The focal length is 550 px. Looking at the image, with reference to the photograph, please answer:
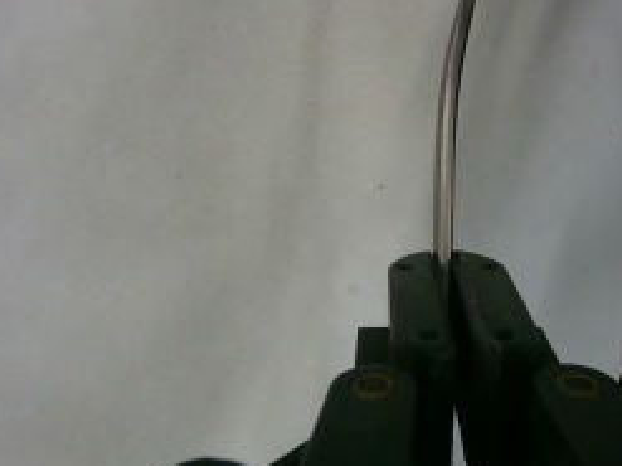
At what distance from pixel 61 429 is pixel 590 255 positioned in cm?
15.7

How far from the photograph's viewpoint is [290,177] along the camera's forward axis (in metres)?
0.16

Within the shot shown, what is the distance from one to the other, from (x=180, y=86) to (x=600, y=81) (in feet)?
0.41

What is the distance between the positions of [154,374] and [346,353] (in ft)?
0.17

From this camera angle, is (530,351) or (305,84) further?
(305,84)

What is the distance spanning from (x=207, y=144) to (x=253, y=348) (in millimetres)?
57

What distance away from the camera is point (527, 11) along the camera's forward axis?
0.16 meters

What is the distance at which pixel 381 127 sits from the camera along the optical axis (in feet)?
0.52

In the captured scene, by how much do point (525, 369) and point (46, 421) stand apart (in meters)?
0.13

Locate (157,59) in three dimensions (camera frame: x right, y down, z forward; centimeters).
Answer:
(-4.0, -4.7, 15.7)

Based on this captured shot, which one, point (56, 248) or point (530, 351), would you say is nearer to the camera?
point (530, 351)

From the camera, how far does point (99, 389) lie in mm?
154

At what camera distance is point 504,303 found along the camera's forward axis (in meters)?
0.08

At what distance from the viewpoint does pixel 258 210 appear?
0.16m

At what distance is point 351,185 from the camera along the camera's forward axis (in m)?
0.16

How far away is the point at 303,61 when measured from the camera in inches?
6.22

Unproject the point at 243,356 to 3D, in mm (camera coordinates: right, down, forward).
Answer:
(-18, 34, 155)

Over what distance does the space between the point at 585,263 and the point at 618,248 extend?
0.039 feet

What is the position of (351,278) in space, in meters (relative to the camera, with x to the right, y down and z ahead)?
(0.012, 0.013, 0.156)

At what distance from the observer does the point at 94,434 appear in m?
0.15

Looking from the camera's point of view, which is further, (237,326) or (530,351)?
(237,326)
